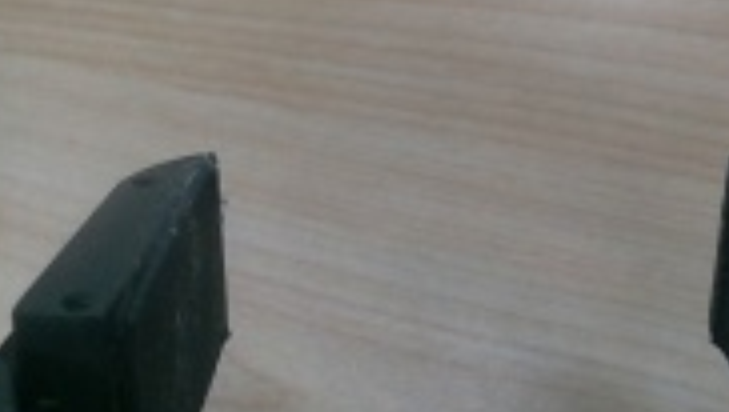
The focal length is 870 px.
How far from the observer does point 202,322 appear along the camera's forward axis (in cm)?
9.3

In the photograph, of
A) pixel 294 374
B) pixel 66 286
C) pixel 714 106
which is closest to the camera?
pixel 66 286

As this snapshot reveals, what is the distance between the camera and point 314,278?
0.137m

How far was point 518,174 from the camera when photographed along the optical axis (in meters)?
0.145

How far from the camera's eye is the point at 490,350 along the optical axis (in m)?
0.131

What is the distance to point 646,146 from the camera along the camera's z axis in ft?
0.483

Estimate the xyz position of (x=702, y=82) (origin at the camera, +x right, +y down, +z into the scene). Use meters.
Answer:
(0.061, -0.022, 0.153)

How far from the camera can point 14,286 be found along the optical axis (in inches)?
5.43

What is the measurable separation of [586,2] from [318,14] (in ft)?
0.167

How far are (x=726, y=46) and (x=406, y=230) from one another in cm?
7.1

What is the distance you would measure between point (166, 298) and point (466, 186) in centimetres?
7.4

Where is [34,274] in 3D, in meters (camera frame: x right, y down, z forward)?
(-0.051, 0.011, 0.139)

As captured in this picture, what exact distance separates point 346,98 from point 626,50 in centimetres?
5.2

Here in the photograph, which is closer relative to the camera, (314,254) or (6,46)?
(314,254)

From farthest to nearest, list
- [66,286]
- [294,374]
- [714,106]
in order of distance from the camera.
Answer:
[714,106], [294,374], [66,286]

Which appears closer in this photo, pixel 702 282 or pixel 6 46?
pixel 702 282

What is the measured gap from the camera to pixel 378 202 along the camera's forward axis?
0.143 metres

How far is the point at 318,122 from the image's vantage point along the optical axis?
0.151 m

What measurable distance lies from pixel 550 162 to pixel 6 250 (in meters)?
0.090

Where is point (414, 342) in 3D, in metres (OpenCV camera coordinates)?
(0.008, 0.020, 0.132)

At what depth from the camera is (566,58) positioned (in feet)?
0.514

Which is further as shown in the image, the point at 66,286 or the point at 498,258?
the point at 498,258
